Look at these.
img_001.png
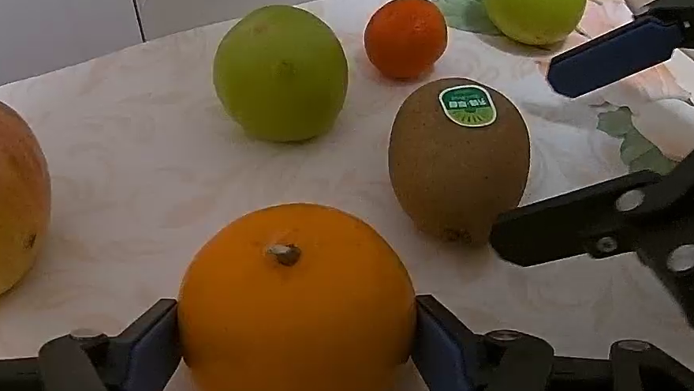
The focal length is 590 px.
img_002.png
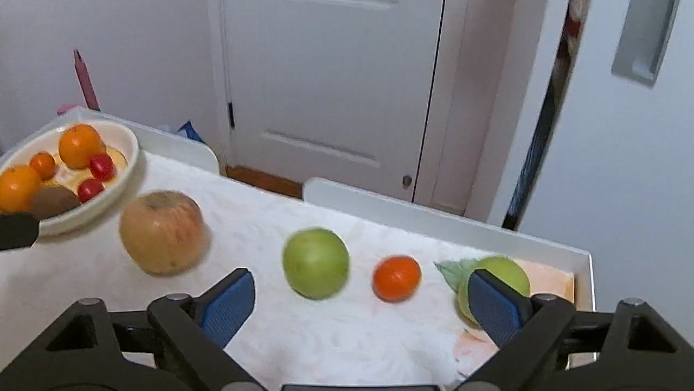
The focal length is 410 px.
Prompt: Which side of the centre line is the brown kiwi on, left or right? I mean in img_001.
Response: right

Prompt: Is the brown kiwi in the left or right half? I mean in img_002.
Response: left

